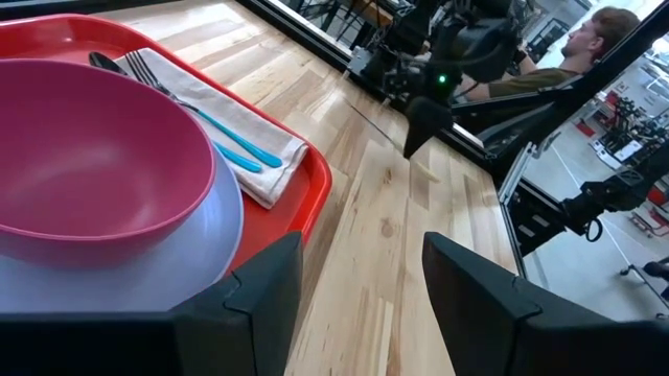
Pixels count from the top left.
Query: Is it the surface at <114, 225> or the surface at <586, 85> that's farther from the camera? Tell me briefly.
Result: Farther: the surface at <586, 85>
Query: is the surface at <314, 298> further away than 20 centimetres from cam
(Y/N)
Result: Y
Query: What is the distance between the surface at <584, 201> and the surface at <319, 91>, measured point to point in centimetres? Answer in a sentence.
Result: I'd say 64.5 centimetres.
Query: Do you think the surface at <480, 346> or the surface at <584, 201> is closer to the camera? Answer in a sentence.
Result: The surface at <480, 346> is closest.
